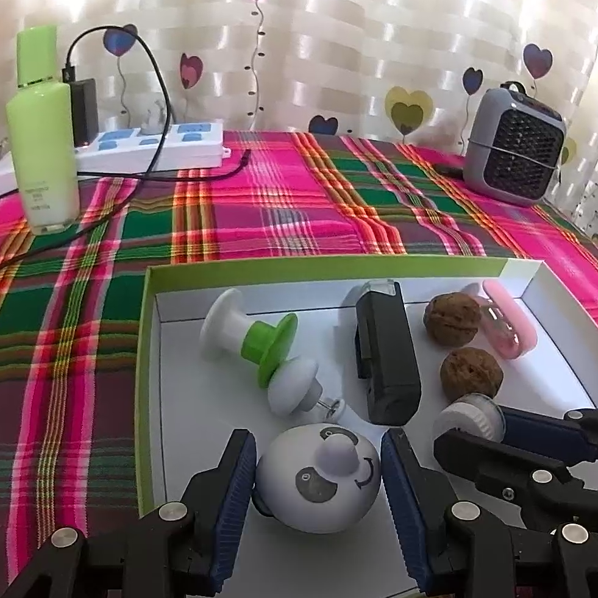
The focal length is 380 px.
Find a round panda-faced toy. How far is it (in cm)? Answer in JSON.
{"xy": [319, 475], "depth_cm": 10.6}
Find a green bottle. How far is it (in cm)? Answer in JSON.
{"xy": [38, 112], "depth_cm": 15.1}
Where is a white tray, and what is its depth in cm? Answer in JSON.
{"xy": [295, 583], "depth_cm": 10.9}
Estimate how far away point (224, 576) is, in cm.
7.1
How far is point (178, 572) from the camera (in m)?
0.063
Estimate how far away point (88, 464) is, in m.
0.122
